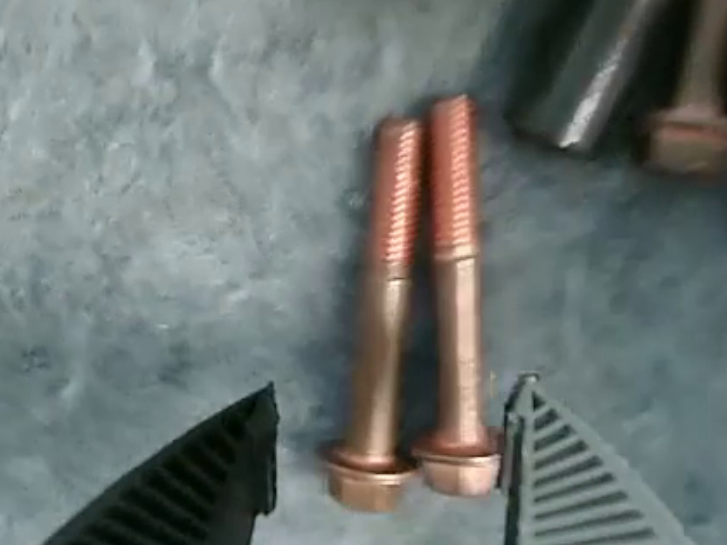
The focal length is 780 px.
**I want to know how far the spot at pixel (582, 501) is from the camera. (Unit: cm)**
Its depth is about 9.9 cm.

**Guess how far the spot at pixel (50, 161) is from the lens. (Unit: cm)**
It's roughly 15.9 cm from the lens.

**Depth estimate for the spot at pixel (470, 66), please. (Unit: cm)**
15.2 cm from the camera.

